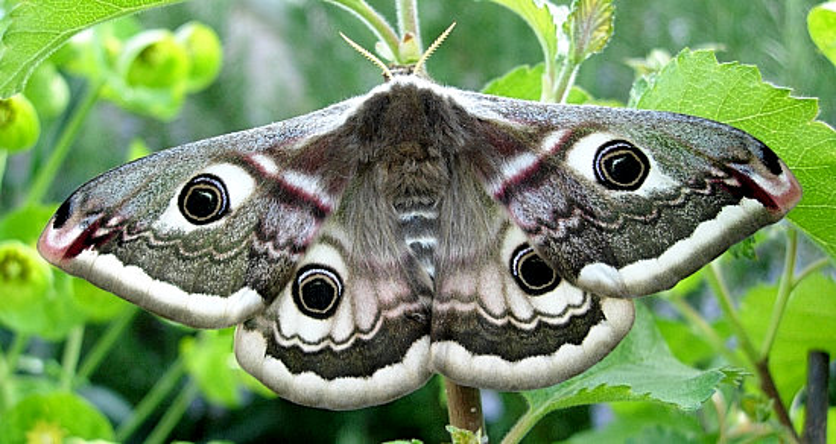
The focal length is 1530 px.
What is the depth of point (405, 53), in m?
0.14
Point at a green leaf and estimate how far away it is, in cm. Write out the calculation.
Pixel: (631, 376)
Endpoints: (523, 394), (725, 373)
Size in pixels = sqrt((725 - 523)^2 + (394 - 373)^2) = 203 px
Physical size ≈ 2.0 cm
Distance from the camera = focal length * physical size / size in pixels = 1530 * 2.0 / 203 = 15.1 cm
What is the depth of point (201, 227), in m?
0.14
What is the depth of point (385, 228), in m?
0.14
